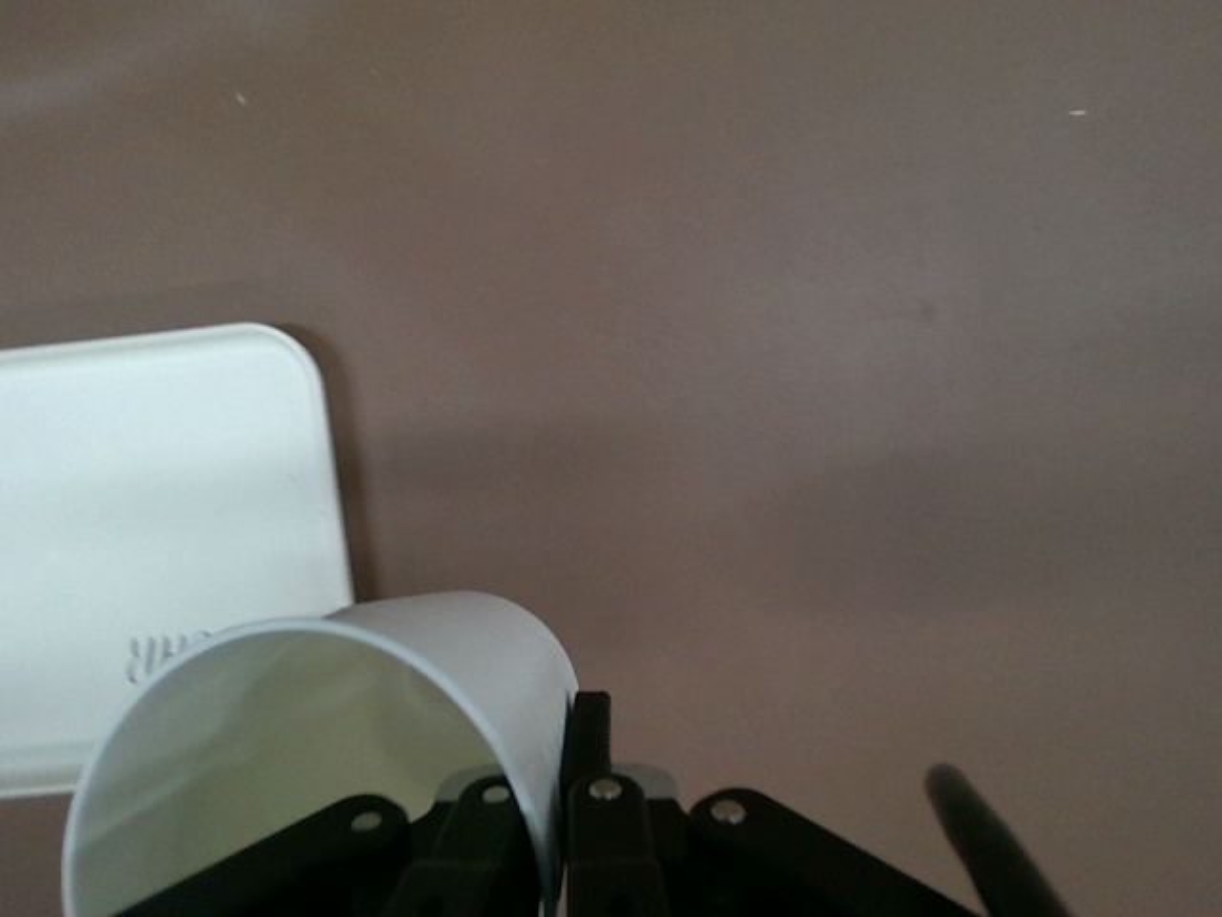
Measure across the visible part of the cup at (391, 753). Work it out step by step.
Actual size ~ 8.1 cm
Endpoints: (93, 756), (561, 752)
Apparent size = sqrt((561 - 93)**2 + (756 - 752)**2) = 468 px
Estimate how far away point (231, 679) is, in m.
0.151
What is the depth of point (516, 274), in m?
0.345
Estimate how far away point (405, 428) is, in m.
0.355
